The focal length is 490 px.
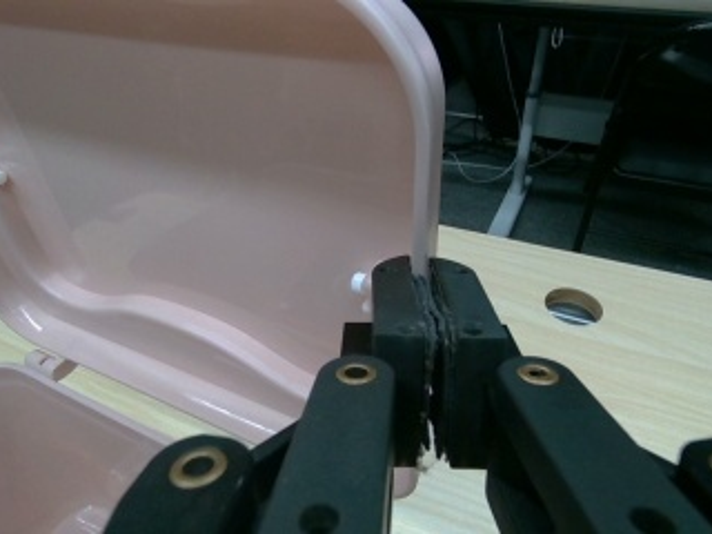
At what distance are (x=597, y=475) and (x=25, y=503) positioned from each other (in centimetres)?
31.4

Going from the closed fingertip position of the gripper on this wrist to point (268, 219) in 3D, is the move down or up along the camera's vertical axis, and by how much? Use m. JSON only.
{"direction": "up", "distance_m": 0.023}

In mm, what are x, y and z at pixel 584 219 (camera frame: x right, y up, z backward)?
(591, 124, -1223)

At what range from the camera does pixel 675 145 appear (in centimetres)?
107.8

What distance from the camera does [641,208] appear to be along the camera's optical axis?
1.64 metres

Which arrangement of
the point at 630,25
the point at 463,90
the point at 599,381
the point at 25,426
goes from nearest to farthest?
the point at 25,426, the point at 599,381, the point at 630,25, the point at 463,90

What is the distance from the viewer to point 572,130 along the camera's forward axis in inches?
58.85

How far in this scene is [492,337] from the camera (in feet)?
0.25

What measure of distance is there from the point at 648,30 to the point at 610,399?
0.87 metres

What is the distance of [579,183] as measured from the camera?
178.6 cm

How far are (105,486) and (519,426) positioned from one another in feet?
0.94

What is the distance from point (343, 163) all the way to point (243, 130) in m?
0.04

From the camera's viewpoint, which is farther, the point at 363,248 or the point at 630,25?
the point at 630,25

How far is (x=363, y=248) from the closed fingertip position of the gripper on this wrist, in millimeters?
40

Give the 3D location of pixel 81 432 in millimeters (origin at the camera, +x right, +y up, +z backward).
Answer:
(-133, -81, -240)

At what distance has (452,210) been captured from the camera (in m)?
1.69

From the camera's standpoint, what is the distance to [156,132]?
0.557 feet

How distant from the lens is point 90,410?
0.22m

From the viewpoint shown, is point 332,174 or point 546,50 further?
point 546,50

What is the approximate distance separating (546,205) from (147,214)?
167.5 centimetres

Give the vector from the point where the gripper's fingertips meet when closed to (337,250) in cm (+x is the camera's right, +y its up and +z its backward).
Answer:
(-2.0, 1.2, -4.6)

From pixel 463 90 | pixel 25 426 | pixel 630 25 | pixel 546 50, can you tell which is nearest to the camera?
pixel 25 426

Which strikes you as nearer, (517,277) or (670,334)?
(670,334)

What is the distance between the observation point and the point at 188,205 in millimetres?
180

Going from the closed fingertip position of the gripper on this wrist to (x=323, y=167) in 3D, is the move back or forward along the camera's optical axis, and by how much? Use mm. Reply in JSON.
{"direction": "forward", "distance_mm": 30}

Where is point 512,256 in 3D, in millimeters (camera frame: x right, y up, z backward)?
(160, 10, -486)

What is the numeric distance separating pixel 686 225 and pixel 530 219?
1.680 feet
